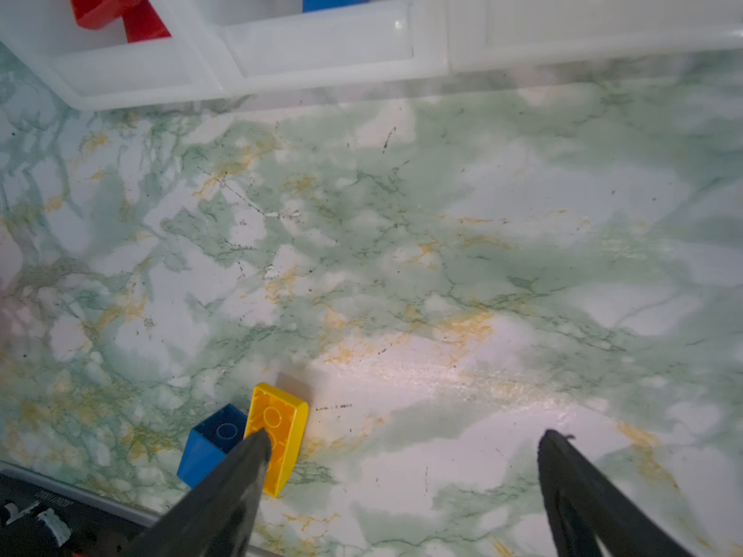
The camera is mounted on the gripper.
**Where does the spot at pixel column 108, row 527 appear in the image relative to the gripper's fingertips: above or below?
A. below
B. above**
A. below

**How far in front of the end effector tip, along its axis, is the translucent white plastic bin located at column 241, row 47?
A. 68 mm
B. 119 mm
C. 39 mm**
B. 119 mm

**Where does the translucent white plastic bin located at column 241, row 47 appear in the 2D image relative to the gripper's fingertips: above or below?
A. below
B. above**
B. above

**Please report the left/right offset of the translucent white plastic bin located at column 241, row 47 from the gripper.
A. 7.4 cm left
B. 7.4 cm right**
A. 7.4 cm left

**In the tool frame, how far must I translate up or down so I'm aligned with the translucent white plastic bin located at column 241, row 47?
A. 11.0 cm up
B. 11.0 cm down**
A. 11.0 cm up

